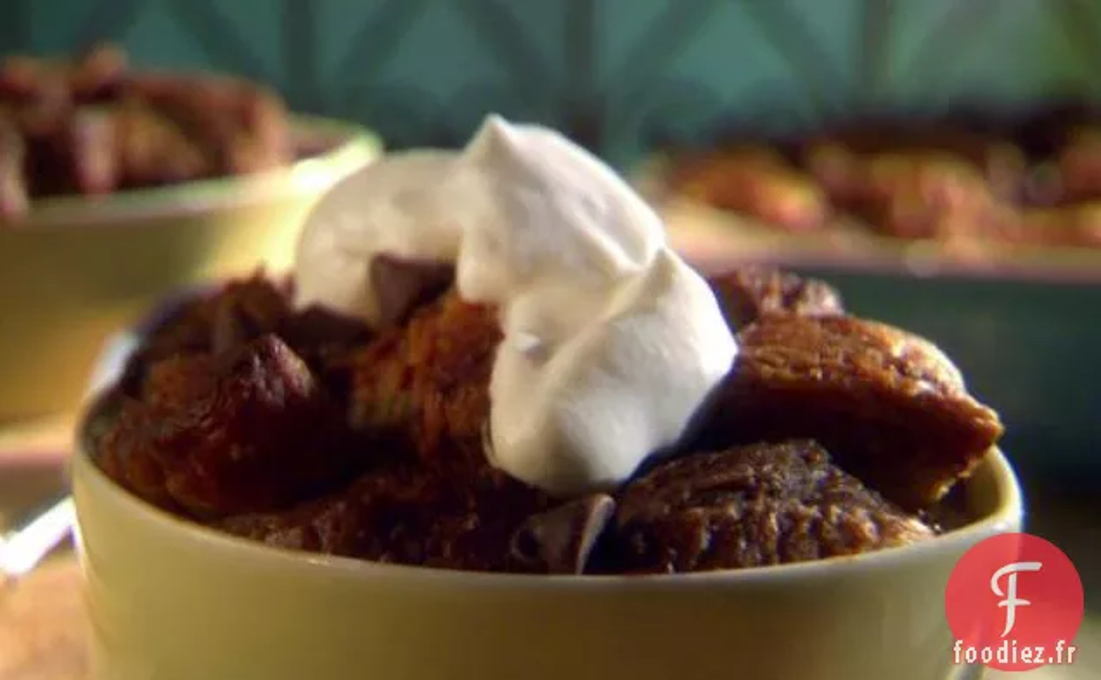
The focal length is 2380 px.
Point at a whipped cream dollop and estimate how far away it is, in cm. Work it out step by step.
Position in the image: (547, 296)
Endpoints: (371, 165), (693, 414)
Span in the image = sqrt((693 - 371)^2 + (414 - 165)^2) = 407 px
Real span ≈ 5.4 cm
Depth = focal length * real span / span in the image = 2380 * 5.4 / 407 = 31.6 cm
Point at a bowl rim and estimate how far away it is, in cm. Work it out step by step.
Position in the image: (513, 580)
Endpoints: (77, 518), (1018, 525)
Span in the image = sqrt((1018 - 77)^2 + (525 - 518)^2) = 941 px
Real span ≈ 11.0 cm
Depth = focal length * real span / span in the image = 2380 * 11.0 / 941 = 27.8 cm
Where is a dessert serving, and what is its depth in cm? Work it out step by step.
Position in the image: (535, 386)
Endpoints: (127, 365), (999, 428)
Span in the image = sqrt((999 - 127)^2 + (428 - 365)^2) = 874 px
Real span ≈ 11.1 cm
Depth = focal length * real span / span in the image = 2380 * 11.1 / 874 = 30.2 cm
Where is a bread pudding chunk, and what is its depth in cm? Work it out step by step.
Position in the image: (753, 513)
Endpoints: (615, 516), (923, 523)
Span in the image = sqrt((923 - 615)^2 + (523 - 516)^2) = 308 px
Real span ≈ 3.7 cm
Depth = focal length * real span / span in the image = 2380 * 3.7 / 308 = 28.6 cm
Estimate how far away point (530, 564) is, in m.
0.273
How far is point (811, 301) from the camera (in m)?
0.347
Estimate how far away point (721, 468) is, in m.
0.290
